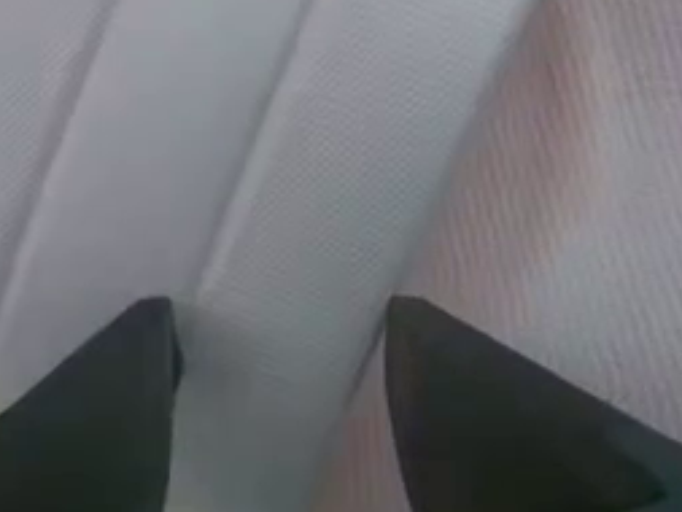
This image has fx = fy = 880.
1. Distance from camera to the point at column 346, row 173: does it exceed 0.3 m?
No
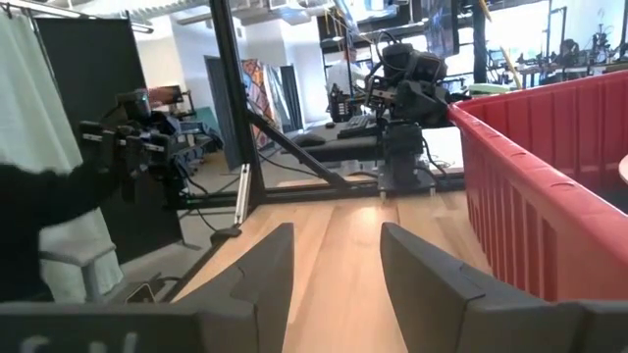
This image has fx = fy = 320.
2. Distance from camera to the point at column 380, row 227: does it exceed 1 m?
No
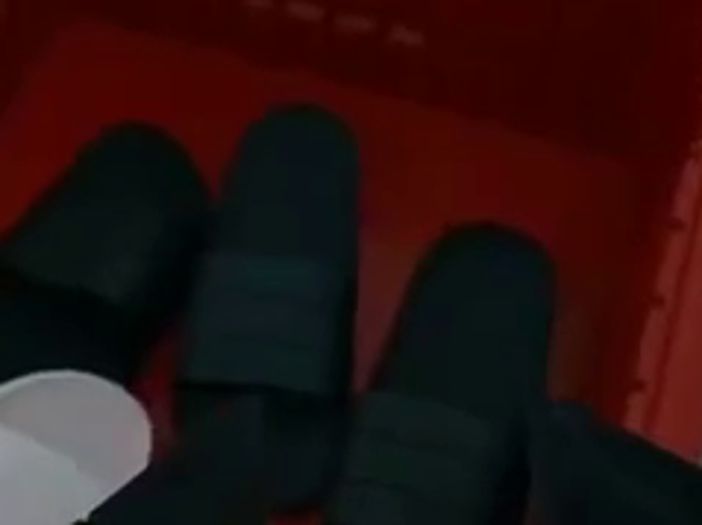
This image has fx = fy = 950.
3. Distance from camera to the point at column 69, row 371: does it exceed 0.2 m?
Yes
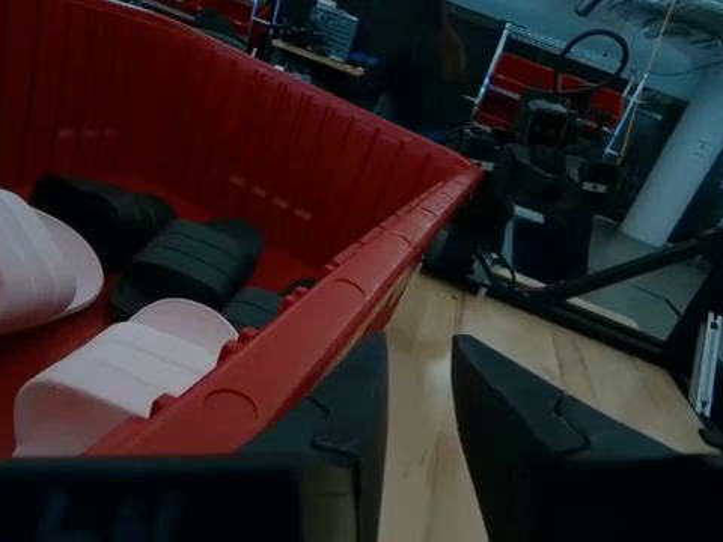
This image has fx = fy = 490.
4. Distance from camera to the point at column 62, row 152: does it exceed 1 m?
No
